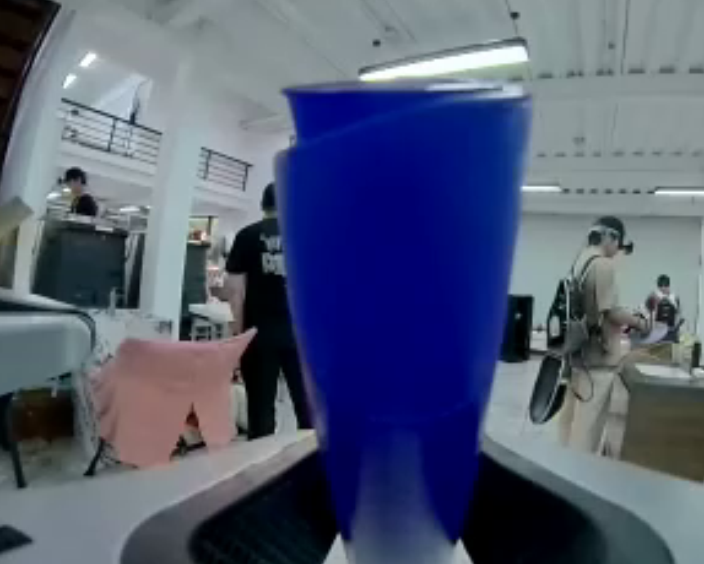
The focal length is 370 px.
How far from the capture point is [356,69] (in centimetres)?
282.8

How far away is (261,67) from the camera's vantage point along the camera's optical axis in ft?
9.609

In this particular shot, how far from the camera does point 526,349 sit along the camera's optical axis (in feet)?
16.615

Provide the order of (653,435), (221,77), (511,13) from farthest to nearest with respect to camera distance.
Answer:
(221,77) → (511,13) → (653,435)

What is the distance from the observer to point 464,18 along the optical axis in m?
1.967

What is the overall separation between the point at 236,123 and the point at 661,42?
6.998 metres

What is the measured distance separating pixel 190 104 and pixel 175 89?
205 millimetres

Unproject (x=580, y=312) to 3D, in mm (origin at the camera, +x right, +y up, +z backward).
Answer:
(1262, -190, -1834)

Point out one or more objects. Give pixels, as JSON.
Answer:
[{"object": "bottle", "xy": [393, 329]}]

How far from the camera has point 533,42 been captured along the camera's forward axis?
6.731 ft

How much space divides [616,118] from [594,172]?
103.8cm

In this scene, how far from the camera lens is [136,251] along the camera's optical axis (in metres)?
2.672

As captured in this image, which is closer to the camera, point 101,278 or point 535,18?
point 535,18

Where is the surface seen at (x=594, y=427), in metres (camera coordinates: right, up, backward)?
(1.377, -0.881, -1.817)

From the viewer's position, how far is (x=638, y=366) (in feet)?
5.862

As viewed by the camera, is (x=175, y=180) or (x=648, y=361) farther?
(x=175, y=180)

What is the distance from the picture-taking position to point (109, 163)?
22.661 ft

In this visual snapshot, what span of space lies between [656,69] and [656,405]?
237.4 centimetres
